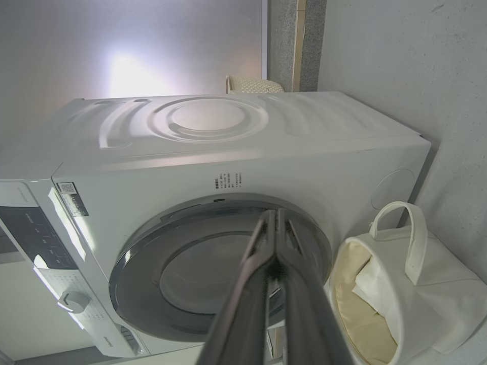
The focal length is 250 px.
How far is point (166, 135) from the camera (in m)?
0.45
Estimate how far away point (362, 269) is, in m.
0.58
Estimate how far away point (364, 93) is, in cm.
67.7
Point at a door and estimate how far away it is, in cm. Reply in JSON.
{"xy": [146, 284], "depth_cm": 48.4}
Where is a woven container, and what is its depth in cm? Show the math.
Position in the image: (251, 85)
Endpoints: (225, 84), (279, 84)
Size in the image = 279 - 225 = 54 px
Actual size ≈ 20.1 cm
Distance = focal length × actual size / size in the image = 250 × 20.1 / 54 = 93.1 cm
